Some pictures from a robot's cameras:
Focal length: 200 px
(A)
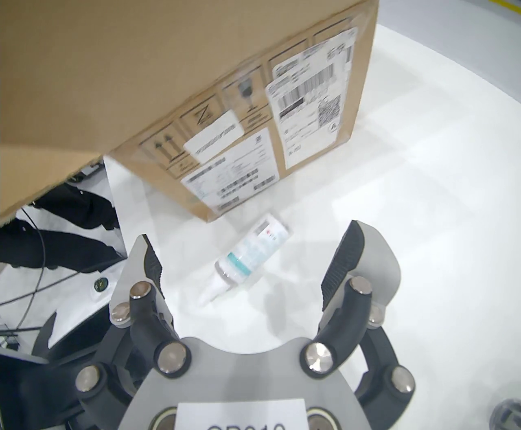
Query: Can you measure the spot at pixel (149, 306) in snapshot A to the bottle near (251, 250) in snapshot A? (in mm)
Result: 157
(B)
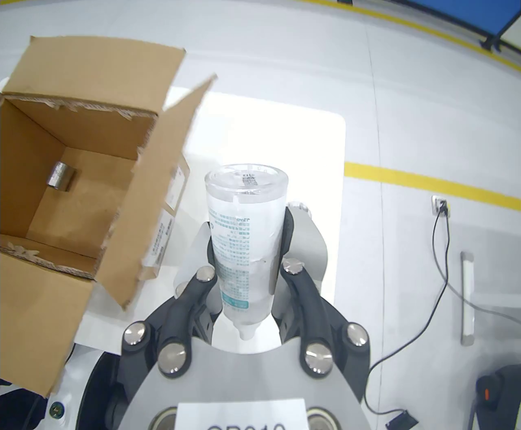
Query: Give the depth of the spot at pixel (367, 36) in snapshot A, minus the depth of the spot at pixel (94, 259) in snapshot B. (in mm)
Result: -215
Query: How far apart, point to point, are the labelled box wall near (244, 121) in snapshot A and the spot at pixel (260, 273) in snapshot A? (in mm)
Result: 169
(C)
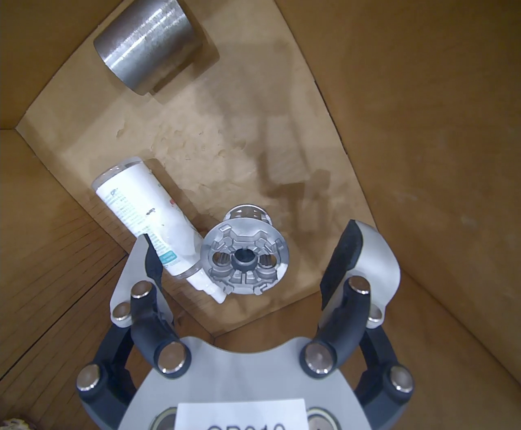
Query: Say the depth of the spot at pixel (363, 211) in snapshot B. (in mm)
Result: 1042
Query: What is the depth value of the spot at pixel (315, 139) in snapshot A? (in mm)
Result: 231
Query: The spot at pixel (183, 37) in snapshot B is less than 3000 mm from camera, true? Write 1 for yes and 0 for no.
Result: 1
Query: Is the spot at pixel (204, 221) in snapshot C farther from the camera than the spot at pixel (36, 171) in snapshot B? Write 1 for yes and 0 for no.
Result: 0
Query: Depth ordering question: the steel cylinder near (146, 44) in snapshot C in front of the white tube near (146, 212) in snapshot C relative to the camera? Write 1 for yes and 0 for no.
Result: 1
